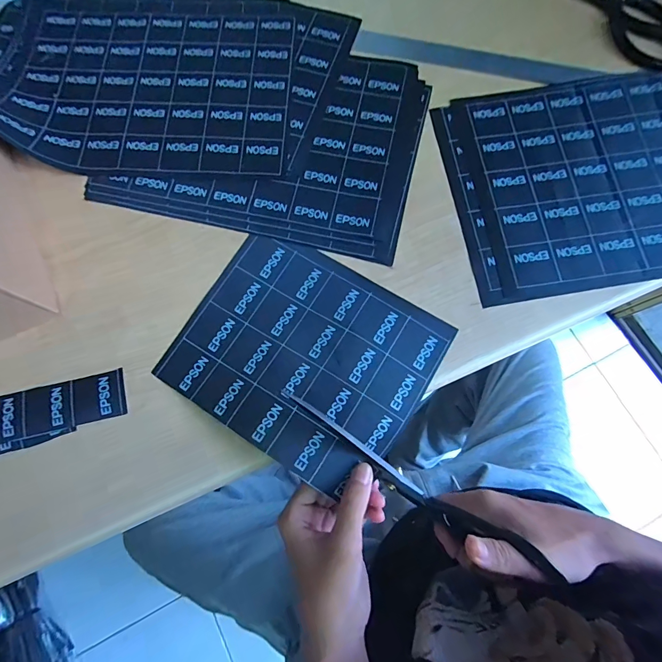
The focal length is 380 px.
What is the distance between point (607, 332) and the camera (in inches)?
42.37

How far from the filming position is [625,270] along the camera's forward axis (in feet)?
1.107

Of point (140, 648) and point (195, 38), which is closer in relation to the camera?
point (195, 38)

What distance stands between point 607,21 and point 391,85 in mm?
245

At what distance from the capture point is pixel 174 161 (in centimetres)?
37.5

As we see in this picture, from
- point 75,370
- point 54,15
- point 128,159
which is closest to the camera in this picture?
point 75,370

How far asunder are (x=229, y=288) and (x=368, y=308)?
127mm

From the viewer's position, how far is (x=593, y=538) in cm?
27.2

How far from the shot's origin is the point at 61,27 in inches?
16.44

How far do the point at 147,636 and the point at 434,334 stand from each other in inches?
49.10

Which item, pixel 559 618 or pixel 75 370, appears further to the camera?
pixel 75 370

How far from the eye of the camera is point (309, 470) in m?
0.284

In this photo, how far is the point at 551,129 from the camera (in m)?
0.376

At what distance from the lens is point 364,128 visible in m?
0.382

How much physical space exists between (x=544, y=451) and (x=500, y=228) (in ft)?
1.146

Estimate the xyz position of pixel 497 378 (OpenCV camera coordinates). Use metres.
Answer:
(0.287, 0.081, 0.651)

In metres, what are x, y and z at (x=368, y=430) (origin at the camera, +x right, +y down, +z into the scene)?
(0.030, 0.079, 0.302)

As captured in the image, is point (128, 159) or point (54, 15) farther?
point (54, 15)

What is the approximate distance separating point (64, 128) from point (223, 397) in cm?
32.8

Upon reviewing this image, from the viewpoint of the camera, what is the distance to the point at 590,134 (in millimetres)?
374

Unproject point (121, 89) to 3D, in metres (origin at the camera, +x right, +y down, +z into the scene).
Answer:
(-0.221, -0.255, 0.399)

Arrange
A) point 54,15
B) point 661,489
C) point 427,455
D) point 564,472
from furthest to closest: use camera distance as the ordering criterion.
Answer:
point 661,489, point 427,455, point 564,472, point 54,15

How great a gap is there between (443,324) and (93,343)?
31.0 cm
